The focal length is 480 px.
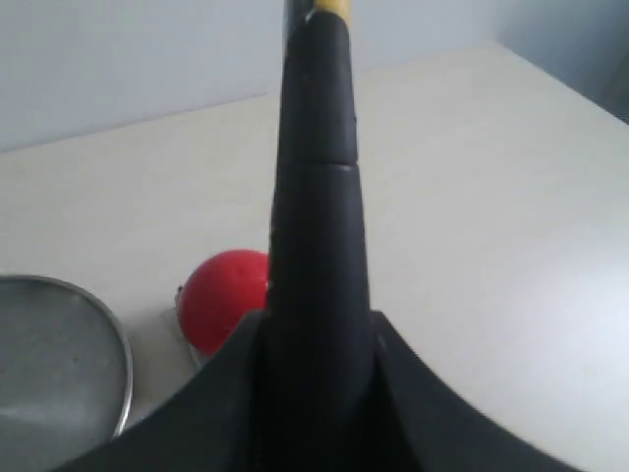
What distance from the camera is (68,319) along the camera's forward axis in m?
0.380

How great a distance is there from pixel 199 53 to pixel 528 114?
0.458 metres

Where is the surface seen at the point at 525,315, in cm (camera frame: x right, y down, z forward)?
(19.4, 9.2, 44.5)

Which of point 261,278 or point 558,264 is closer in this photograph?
point 261,278

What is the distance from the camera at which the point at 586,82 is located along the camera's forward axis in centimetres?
113.8

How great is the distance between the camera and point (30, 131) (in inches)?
20.00

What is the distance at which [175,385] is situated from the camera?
1.187 feet

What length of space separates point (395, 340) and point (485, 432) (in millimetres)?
31

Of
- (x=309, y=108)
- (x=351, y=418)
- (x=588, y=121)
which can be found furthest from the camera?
(x=588, y=121)

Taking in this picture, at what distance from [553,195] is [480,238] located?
133 mm

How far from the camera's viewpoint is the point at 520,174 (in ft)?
1.942

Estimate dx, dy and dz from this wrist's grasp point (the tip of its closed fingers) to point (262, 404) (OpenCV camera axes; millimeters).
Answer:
(-11, 3, -30)

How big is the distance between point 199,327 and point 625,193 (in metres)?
0.531

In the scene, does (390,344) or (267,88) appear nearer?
(390,344)

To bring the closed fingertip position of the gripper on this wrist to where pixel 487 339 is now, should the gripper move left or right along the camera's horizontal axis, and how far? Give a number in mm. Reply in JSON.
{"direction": "right", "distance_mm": 150}

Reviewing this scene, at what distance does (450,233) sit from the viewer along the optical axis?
0.507m

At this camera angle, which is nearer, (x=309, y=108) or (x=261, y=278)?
(x=309, y=108)

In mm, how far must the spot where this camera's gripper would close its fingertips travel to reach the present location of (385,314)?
319

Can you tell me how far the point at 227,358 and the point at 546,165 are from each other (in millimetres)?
613

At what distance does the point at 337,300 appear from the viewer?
8.8 centimetres

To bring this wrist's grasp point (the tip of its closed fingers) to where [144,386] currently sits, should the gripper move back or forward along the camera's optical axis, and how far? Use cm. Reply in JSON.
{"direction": "forward", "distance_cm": 23.9}

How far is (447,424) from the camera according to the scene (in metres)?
0.070

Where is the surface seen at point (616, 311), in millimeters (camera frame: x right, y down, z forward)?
(286, 91, 460)

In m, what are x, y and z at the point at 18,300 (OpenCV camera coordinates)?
(-0.231, 0.067, 0.383)

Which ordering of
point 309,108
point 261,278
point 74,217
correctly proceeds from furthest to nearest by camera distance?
point 74,217 → point 261,278 → point 309,108

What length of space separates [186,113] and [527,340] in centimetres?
44.9

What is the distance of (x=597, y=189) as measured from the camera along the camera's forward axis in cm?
58.9
